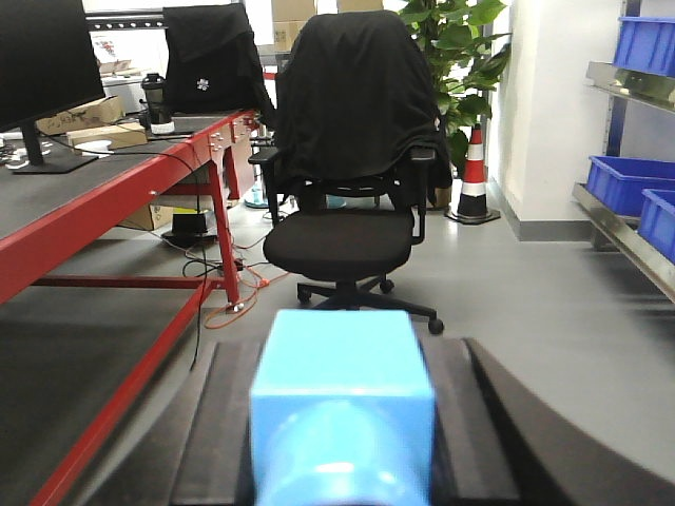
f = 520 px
Query: For this image, determine the depth of the light blue block at pixel column 343, row 385.
Result: 8 centimetres
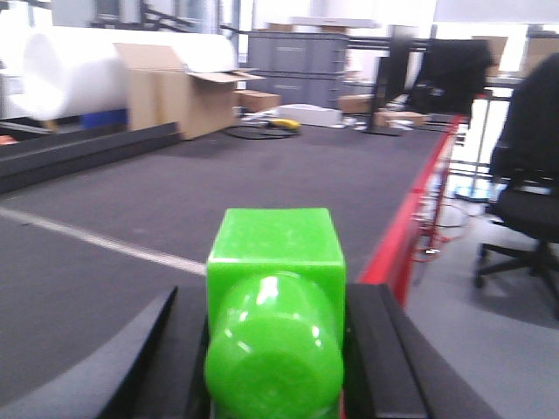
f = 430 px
Query: For this image, determine the depth of the spot at pixel column 299, row 349.
Result: 8 centimetres
